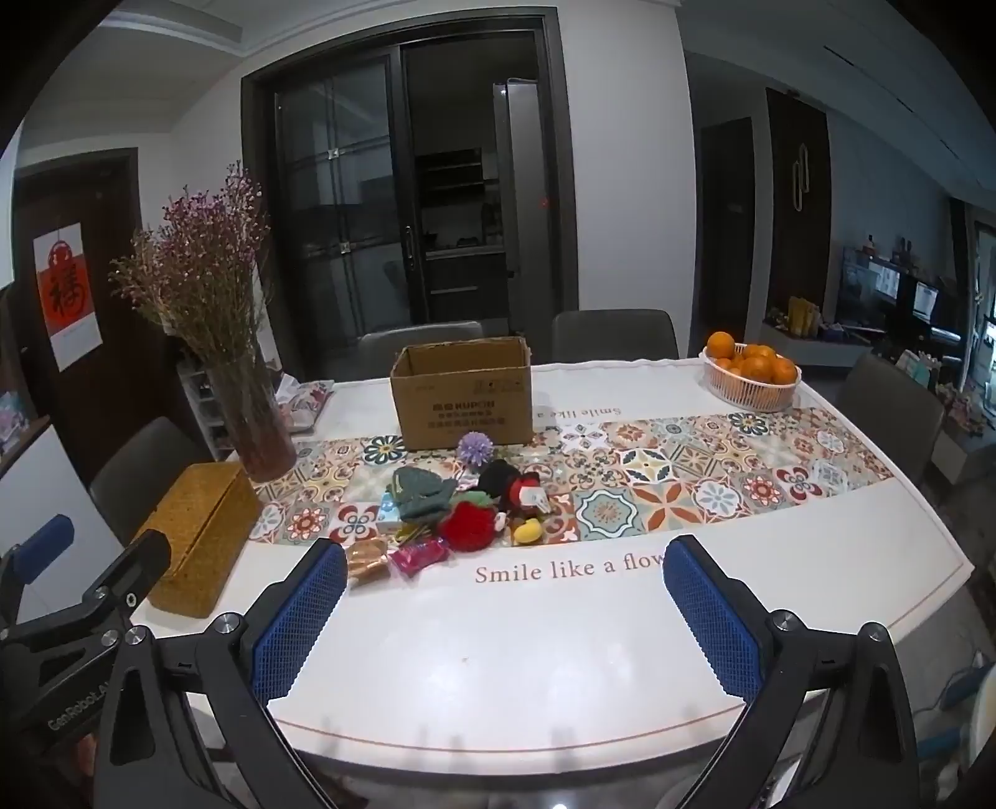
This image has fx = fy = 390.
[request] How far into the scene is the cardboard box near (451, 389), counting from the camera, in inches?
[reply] About 24.4 in
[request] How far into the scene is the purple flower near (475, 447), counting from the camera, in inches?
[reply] About 23.7 in
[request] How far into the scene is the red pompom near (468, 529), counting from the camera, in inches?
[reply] About 18.7 in
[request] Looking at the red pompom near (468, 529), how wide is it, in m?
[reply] About 0.072 m
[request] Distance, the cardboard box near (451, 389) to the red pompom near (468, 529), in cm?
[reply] About 24.4 cm
